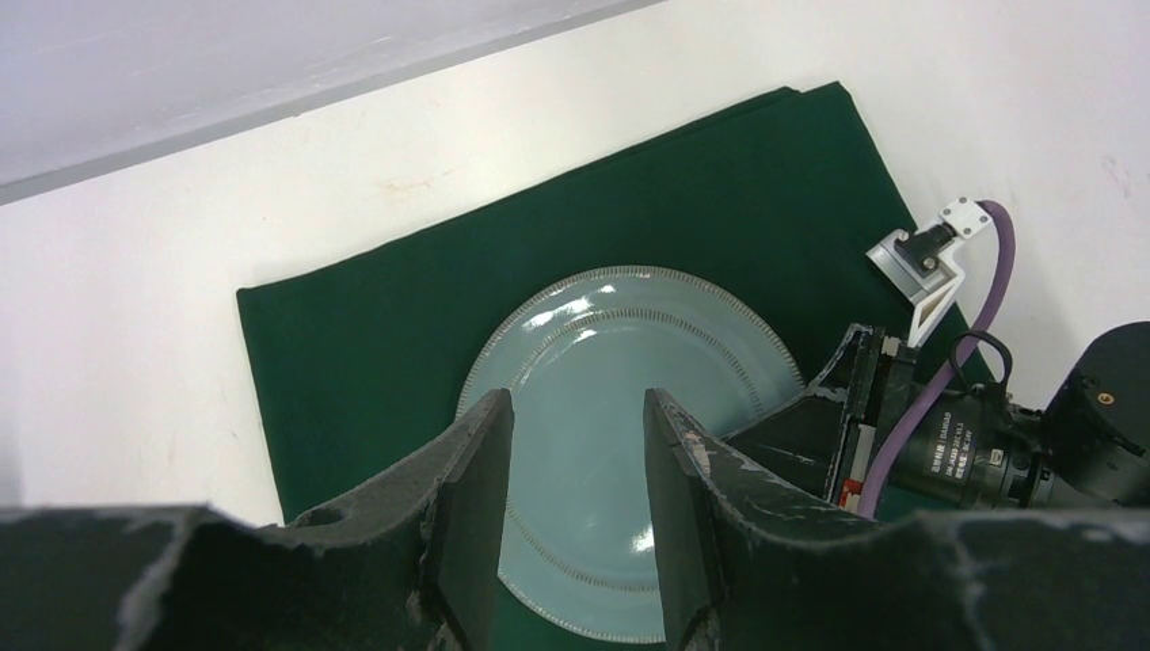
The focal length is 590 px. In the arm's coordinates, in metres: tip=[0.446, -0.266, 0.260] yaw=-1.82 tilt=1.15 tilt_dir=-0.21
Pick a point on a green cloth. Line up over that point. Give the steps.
Green cloth: at (753, 202)
Going straight down, the gripper lands at: (611, 454)
Error right in the picture ≈ 0.100 m
Error up in the picture ≈ 0.167 m
Picture right, in the arm's axes = (cos(yaw), sin(yaw)) = (cos(-1.82), sin(-1.82)) = (-0.247, -0.969)
Picture up, in the arm's axes = (-sin(yaw), cos(yaw)) = (0.969, -0.247)
Move = error right × picture right + error up × picture up = 0.100 × (-0.247, -0.969) + 0.167 × (0.969, -0.247) = (0.137, -0.138) m
New position = tip + move = (0.446, -0.266) + (0.137, -0.138) = (0.583, -0.404) m
Length of the move = √(0.137² + (-0.138)²) = 0.194 m
Lined up already (within 0.02 m)? 0.194 ≥ 0.02, so no
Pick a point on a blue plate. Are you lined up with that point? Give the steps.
Blue plate: at (624, 331)
Going straight down, the gripper lands at: (611, 454)
Error right in the picture ≈ 0.010 m
Error up in the picture ≈ 0.079 m
Picture right, in the arm's axes = (cos(yaw), sin(yaw)) = (cos(-1.82), sin(-1.82)) = (-0.247, -0.969)
Picture up, in the arm's axes = (-sin(yaw), cos(yaw)) = (0.969, -0.247)
Move = error right × picture right + error up × picture up = 0.010 × (-0.247, -0.969) + 0.079 × (0.969, -0.247) = (0.074, -0.029) m
New position = tip + move = (0.446, -0.266) + (0.074, -0.029) = (0.520, -0.295) m
Length of the move = √(0.074² + (-0.029)²) = 0.079 m
Lined up (within 0.02 m)? 0.079 ≥ 0.02, so no
